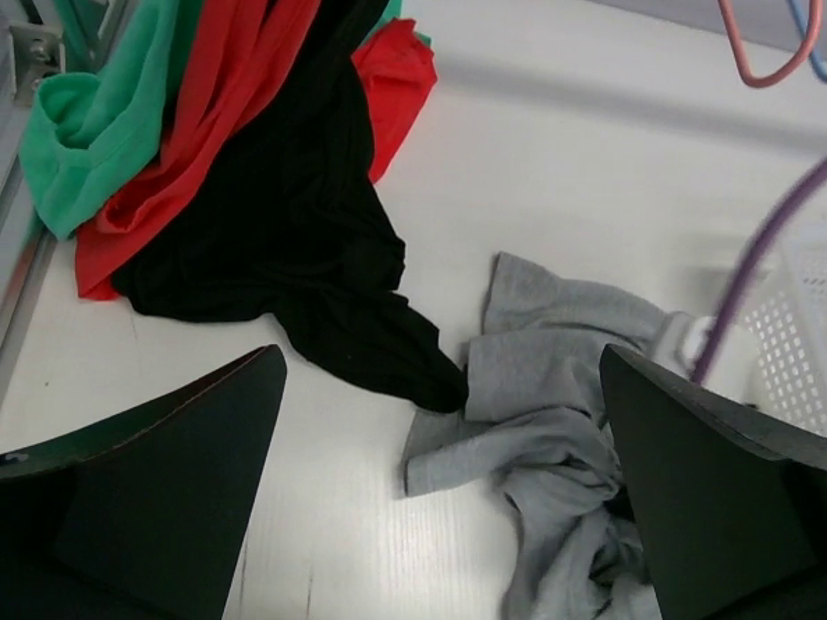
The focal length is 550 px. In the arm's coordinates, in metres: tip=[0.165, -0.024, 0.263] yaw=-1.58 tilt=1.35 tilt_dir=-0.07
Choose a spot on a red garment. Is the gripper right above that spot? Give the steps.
Red garment: at (247, 42)
Spot straight below the gripper: (357, 481)
Gap right in the image ≈ -0.077 m
Gap up in the image ≈ 0.150 m
Image right, in the arm's axes = (cos(yaw), sin(yaw)) = (cos(-1.58), sin(-1.58)) = (-0.009, -1.000)
Image up, in the arm's axes = (-sin(yaw), cos(yaw)) = (1.000, -0.009)
Move = gap right · image right + gap up · image up = -0.077 · (-0.009, -1.000) + 0.150 · (1.000, -0.009) = (0.151, 0.076) m
New position = tip + move = (0.165, -0.024) + (0.151, 0.076) = (0.316, 0.052) m
Distance to move = √(0.151² + 0.076²) = 0.169 m
Lined up (within 0.02 m)? 0.169 ≥ 0.02, so no
